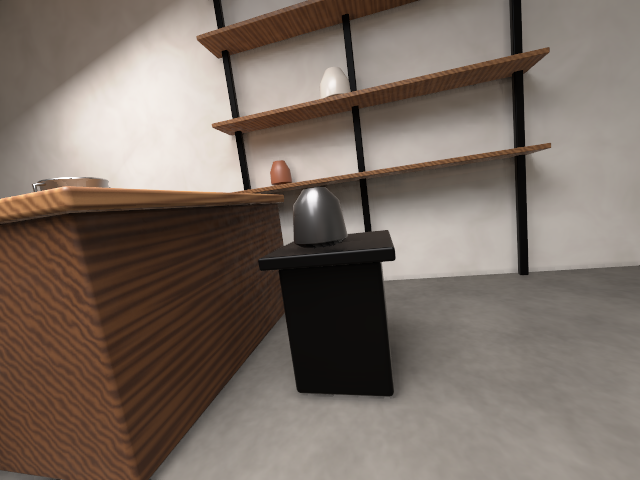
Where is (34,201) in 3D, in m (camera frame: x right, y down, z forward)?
(-0.698, -0.094, 0.640)

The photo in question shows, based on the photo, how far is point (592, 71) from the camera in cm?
189.2

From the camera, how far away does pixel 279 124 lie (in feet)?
7.896

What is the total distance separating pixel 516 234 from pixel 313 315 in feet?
6.654

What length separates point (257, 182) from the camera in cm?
256.7

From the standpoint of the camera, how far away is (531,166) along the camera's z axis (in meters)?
2.061

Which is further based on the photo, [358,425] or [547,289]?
[547,289]

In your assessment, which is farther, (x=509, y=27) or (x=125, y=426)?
(x=509, y=27)

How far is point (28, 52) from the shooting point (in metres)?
2.907

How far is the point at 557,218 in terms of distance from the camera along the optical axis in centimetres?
207.7

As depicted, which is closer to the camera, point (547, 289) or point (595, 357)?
point (595, 357)

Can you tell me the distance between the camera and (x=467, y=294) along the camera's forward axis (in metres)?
1.886

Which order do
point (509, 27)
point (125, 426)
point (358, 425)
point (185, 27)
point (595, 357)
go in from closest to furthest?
point (125, 426) → point (358, 425) → point (595, 357) → point (509, 27) → point (185, 27)

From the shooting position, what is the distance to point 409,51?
2119 millimetres

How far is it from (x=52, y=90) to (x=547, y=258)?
5.228m

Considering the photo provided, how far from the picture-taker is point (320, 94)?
2173mm

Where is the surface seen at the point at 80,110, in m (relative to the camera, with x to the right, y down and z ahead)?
(-2.635, -1.425, 2.878)

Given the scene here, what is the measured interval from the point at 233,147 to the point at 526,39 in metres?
2.531

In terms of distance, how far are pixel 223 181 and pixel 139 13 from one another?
181.0 centimetres

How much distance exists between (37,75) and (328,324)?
431.2 centimetres

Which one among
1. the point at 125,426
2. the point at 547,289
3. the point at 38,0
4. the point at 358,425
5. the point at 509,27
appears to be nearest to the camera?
the point at 125,426

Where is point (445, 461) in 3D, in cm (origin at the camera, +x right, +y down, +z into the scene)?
(35.9, 63.3, 74.8)

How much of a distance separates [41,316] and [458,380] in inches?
56.18
